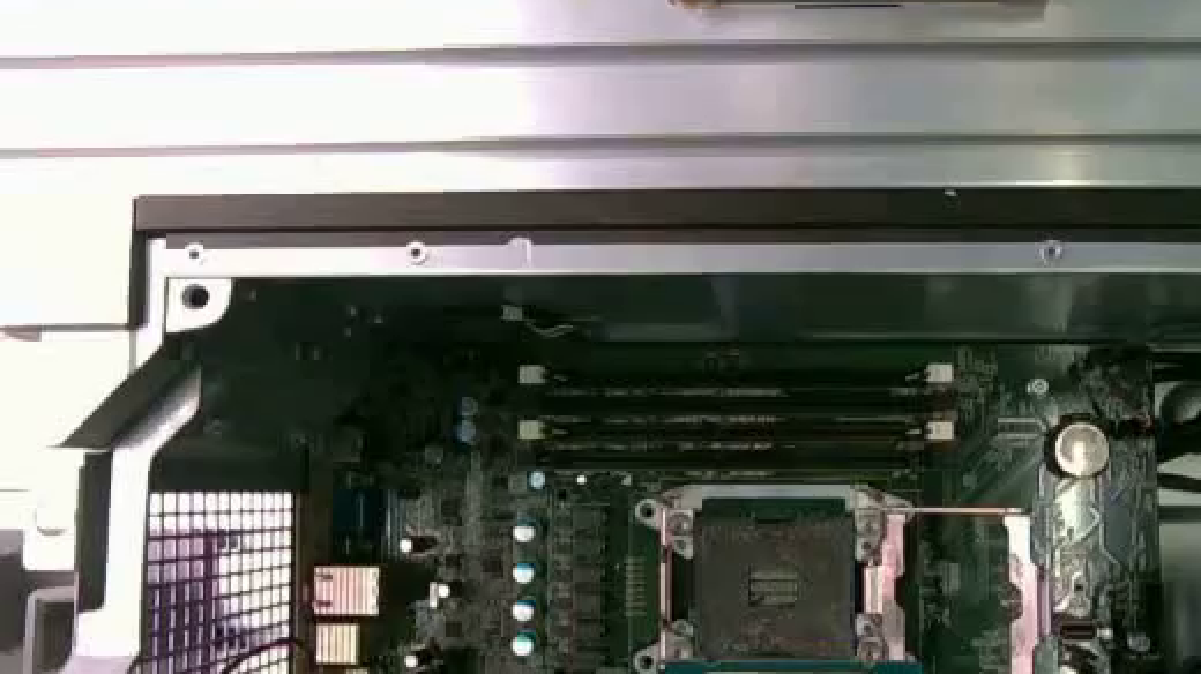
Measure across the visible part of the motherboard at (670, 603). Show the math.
True span ≈ 30.0 cm
Opposite edges: (315, 607), (1155, 599)
Apparent span = √((1155 − 315)² + (607 − 599)²) = 840 px
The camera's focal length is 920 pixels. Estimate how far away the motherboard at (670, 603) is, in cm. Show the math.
Depth = focal length × true span ÷ apparent span = 920 × 30.0 ÷ 840 = 32.9 cm
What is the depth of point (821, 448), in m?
0.341
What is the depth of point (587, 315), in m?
0.328
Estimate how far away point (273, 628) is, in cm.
29.7
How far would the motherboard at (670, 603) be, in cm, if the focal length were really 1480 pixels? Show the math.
Depth = focal length × true span ÷ apparent span = 1480 × 30.0 ÷ 840 = 52.9 cm
